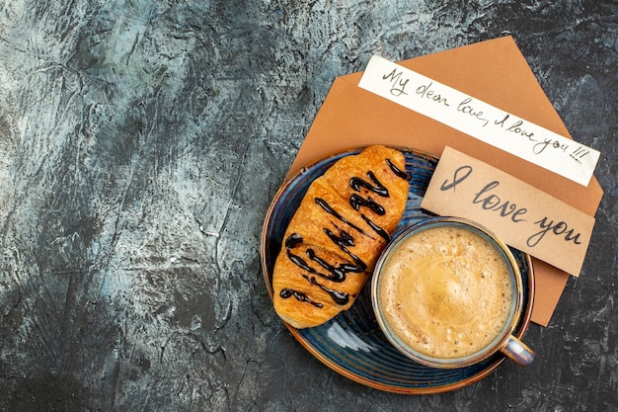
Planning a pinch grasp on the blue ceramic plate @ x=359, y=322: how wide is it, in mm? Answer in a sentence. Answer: The breadth of the blue ceramic plate @ x=359, y=322 is about 195 mm.
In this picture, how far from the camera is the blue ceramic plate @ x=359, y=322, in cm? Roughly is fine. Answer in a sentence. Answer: Along the camera's viewing axis, the blue ceramic plate @ x=359, y=322 is 62 cm out.
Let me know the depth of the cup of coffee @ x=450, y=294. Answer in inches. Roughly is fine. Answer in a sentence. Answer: The camera sees the cup of coffee @ x=450, y=294 at a depth of 23 in.
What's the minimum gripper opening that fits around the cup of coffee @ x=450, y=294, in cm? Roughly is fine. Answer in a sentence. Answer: Edge to edge, the cup of coffee @ x=450, y=294 spans 10 cm.
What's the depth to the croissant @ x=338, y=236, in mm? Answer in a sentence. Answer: The camera sees the croissant @ x=338, y=236 at a depth of 583 mm.
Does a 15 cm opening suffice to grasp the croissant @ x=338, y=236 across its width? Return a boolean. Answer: true
